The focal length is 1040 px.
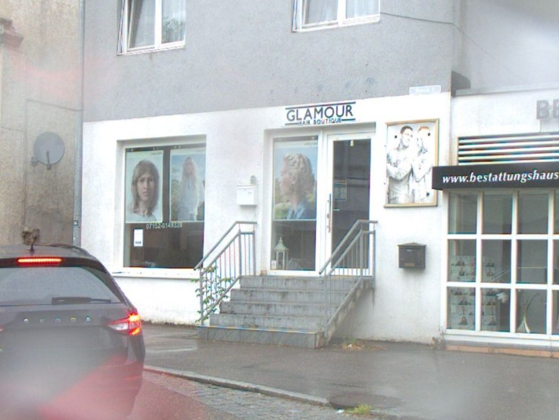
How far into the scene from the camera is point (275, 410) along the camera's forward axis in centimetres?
975

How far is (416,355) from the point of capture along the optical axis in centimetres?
1601

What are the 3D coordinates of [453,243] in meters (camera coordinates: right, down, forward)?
(2.55, 0.47, 15.36)

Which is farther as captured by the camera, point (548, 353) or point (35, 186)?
point (35, 186)

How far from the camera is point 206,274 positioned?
1827cm

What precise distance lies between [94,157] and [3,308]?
12142mm

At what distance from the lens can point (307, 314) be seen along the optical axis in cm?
1571

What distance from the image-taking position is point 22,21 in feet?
72.9

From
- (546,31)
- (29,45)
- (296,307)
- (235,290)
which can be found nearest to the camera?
(296,307)

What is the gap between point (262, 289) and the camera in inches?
656

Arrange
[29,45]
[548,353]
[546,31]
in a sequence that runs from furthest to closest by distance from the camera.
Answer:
1. [29,45]
2. [546,31]
3. [548,353]

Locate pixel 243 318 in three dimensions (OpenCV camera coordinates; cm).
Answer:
(-55, 160, 1605)

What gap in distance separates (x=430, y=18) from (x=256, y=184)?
3925mm

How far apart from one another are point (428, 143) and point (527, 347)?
3356 mm

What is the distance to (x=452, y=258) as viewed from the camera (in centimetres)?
1545

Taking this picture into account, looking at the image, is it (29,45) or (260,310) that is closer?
(260,310)

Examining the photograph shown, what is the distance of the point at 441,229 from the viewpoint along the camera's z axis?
15.9 meters

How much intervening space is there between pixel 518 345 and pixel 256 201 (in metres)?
5.17

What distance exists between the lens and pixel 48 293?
8102 mm

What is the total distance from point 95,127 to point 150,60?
67.4 inches

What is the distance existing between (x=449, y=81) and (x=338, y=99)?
191 centimetres

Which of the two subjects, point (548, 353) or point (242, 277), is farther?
point (242, 277)

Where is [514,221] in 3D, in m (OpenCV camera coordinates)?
(4.07, 0.19, 18.22)
